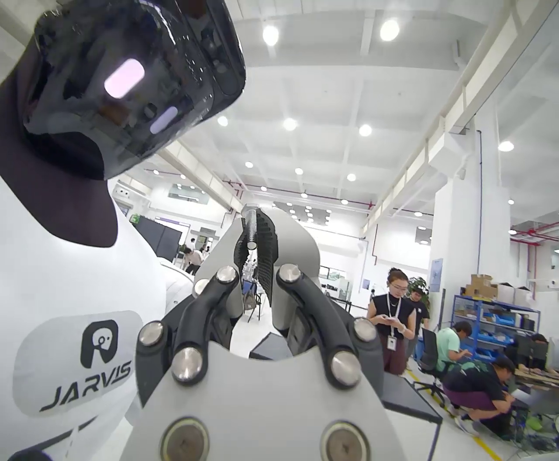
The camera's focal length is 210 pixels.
> Quick one: depth of the spot at (441, 401)? Answer in a sentence.
The distance between the lens and the spot at (441, 401) is 8 feet.
> Camera-to-spot at (460, 323) range? Answer in a sentence.
Seen from the camera, the spot at (460, 323) lies at a depth of 10 feet.
> What's the camera depth reading for the spot at (453, 428)? Answer in a sentence.
Seen from the camera, the spot at (453, 428) lies at a depth of 7 feet.
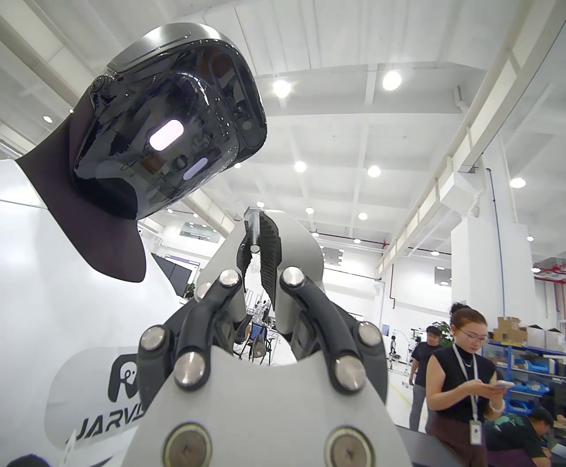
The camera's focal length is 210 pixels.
> Quick one: depth of the spot at (486, 33)? Answer in a sentence.
The distance between the lens and the spot at (486, 33) is 7 feet.
> Camera-to-spot at (298, 13) range? Answer in a sentence.
Seen from the camera, the spot at (298, 13) lies at a depth of 8 feet.
> What's the camera depth reading for the spot at (382, 248)? Answer in a sentence.
Seen from the camera, the spot at (382, 248) lies at a depth of 23 feet.
